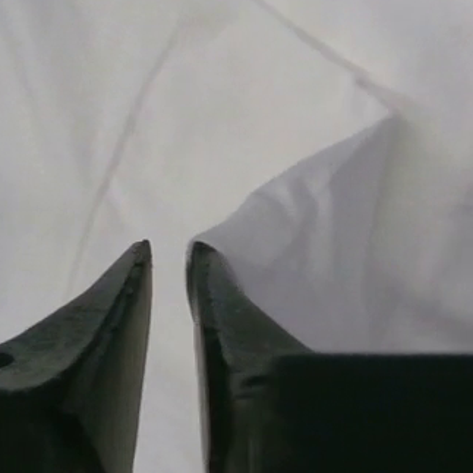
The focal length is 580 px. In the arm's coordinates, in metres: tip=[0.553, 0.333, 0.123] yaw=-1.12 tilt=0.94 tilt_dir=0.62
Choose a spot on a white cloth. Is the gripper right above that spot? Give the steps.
White cloth: pixel (123, 92)
Where the gripper would land: (236, 239)
Error right in the picture ~ -0.051 m
Error up in the picture ~ 0.065 m
Picture right, in the arm's axes = (cos(yaw), sin(yaw)) = (cos(-1.12), sin(-1.12)) = (0.436, -0.900)
Picture up, in the arm's axes = (-sin(yaw), cos(yaw)) = (0.900, 0.436)
Move = error right * picture right + error up * picture up = -0.051 * (0.436, -0.900) + 0.065 * (0.900, 0.436) = (0.036, 0.074) m
New position = tip + move = (0.553, 0.333) + (0.036, 0.074) = (0.589, 0.407) m
Length of the move = sqrt(0.036**2 + 0.074**2) = 0.082 m
Lined up (within 0.02 m)? 0.082 >= 0.02, so no
